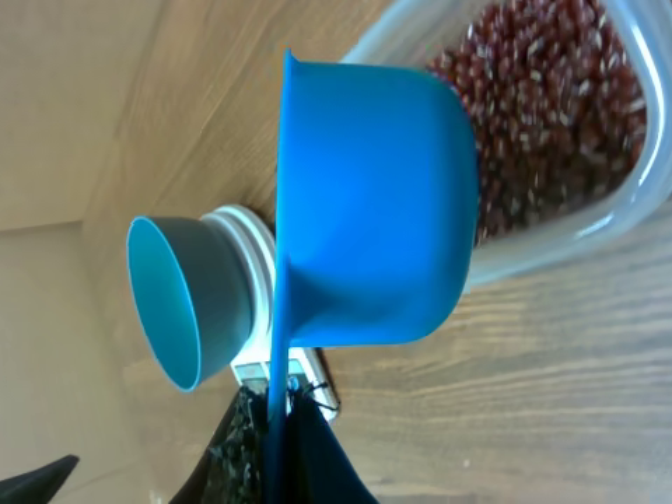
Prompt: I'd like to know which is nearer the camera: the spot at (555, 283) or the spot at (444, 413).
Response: spot at (555, 283)

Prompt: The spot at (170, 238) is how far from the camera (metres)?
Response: 0.354

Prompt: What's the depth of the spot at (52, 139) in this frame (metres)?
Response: 0.659

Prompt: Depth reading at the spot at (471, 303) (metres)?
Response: 0.278

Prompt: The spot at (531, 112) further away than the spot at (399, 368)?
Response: no

